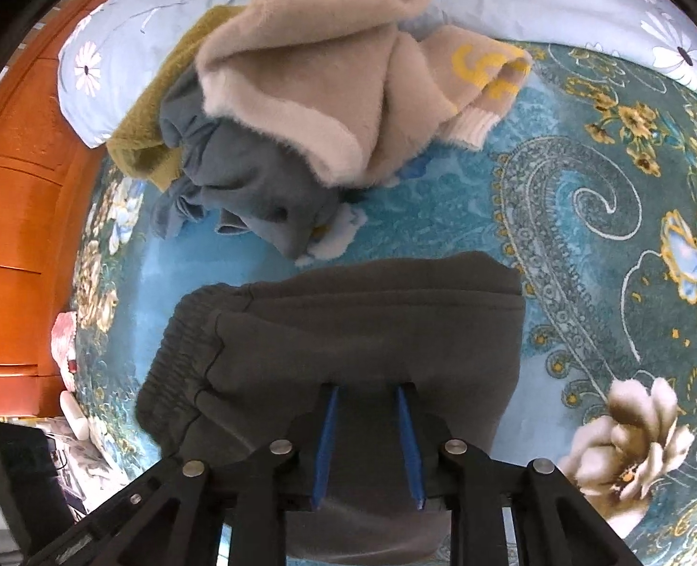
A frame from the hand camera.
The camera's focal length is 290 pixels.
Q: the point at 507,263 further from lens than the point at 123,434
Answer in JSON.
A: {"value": false}
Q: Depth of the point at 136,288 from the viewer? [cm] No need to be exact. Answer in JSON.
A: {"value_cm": 38}
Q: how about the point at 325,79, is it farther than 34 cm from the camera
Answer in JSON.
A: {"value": false}
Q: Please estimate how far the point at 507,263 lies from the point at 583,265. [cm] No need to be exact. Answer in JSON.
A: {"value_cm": 7}
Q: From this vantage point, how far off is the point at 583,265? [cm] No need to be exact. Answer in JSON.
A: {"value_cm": 18}
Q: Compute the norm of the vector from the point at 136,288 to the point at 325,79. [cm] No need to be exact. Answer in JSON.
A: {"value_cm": 40}
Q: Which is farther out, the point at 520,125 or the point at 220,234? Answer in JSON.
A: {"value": "point at 220,234"}
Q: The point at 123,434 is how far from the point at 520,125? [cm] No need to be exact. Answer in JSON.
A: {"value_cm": 71}
